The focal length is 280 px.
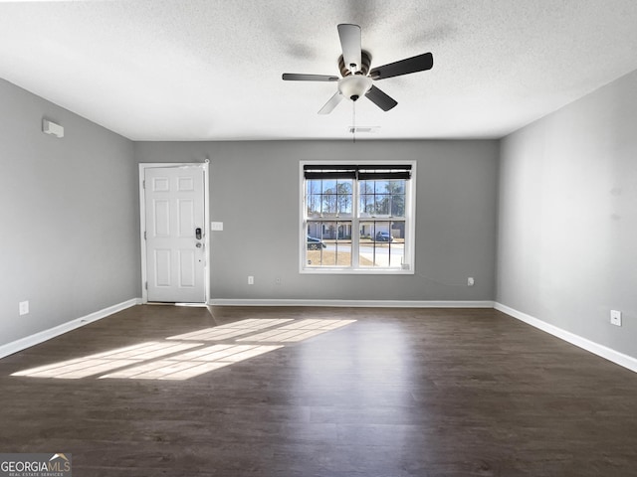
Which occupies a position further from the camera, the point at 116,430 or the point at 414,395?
the point at 414,395

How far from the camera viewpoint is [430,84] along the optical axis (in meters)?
2.60

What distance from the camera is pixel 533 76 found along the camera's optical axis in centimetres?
245

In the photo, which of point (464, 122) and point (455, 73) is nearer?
point (455, 73)

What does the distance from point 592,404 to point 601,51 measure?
2.57 metres

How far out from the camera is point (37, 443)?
60.8 inches

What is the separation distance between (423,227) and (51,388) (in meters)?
4.38

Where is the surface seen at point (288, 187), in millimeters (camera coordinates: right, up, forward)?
(-466, 787, 4336)

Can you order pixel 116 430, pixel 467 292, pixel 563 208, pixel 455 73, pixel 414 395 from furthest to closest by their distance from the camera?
pixel 467 292 > pixel 563 208 > pixel 455 73 > pixel 414 395 > pixel 116 430

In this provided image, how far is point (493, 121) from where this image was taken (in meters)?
3.52

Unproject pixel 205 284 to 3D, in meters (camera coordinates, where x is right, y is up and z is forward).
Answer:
(-1.75, -0.72, 4.38)

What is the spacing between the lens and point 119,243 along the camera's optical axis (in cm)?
409

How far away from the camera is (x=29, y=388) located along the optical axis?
208 centimetres

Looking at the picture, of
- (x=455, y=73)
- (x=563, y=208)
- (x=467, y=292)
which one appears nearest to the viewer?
(x=455, y=73)

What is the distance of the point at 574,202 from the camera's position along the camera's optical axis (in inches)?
118

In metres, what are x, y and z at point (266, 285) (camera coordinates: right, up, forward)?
(-0.81, -0.73, 4.36)

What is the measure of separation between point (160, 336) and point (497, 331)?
3829mm

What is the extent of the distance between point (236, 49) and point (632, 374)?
4108 mm

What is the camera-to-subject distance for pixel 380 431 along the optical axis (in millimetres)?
1652

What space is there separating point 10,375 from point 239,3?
324 cm

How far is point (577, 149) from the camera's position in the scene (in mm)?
2961

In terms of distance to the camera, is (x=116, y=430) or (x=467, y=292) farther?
(x=467, y=292)

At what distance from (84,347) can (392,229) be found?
4068 mm
